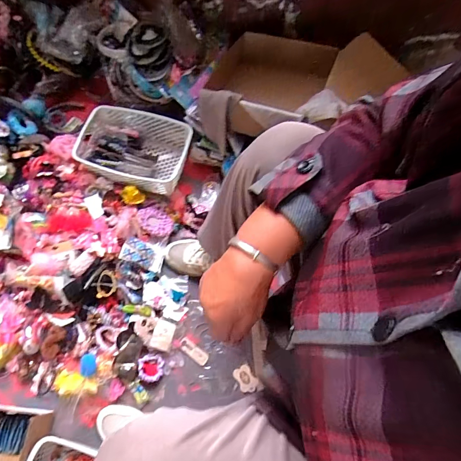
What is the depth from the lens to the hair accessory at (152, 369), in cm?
73.4
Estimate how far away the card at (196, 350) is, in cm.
76.3
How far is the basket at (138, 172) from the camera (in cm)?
89.2
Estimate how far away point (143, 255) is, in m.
0.78
